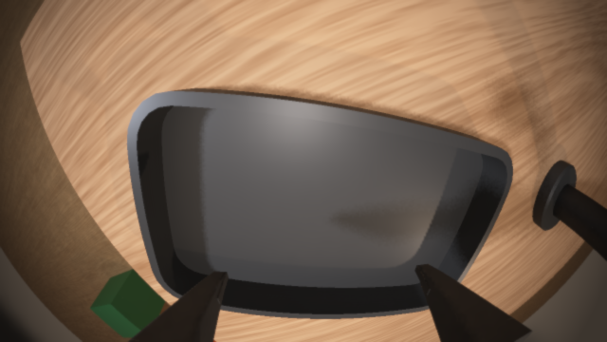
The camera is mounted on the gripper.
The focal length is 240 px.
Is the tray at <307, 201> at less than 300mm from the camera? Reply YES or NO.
YES

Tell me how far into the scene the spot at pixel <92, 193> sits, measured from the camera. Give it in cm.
Roughly 14.8cm from the viewpoint.

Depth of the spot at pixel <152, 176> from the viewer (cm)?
The camera is 12.7cm from the spot at pixel <152, 176>.

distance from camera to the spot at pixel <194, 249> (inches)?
It's 6.6in away.

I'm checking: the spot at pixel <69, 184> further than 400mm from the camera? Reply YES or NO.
YES

